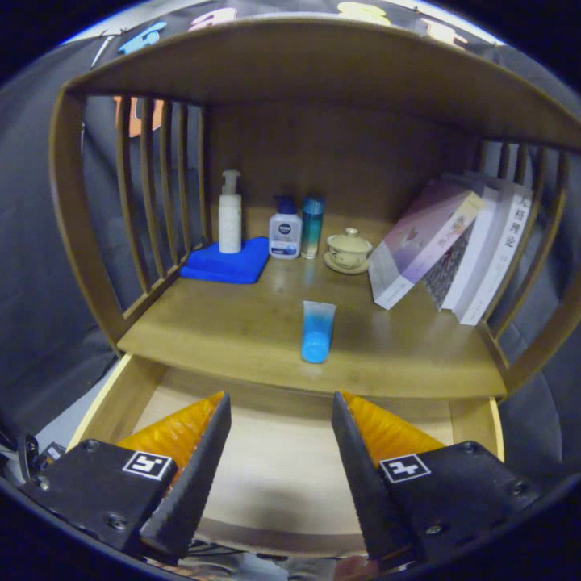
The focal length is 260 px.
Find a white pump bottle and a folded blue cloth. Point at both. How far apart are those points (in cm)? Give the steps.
White pump bottle: pixel (229, 214), depth ≈ 45.3 cm
Folded blue cloth: pixel (226, 263), depth ≈ 42.7 cm
Gap across the image ≈ 11.1 cm
Depth gap = 45.3 − 42.7 = 2.6 cm
Distance = √(gap across the image² + depth gap²) = √(11.1² + 2.6²) = 11.4 cm
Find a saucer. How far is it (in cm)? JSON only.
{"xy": [349, 268], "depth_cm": 45.9}
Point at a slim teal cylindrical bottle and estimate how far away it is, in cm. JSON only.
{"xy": [312, 227], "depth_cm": 47.6}
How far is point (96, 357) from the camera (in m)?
1.00
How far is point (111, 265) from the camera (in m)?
1.00
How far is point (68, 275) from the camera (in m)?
0.82
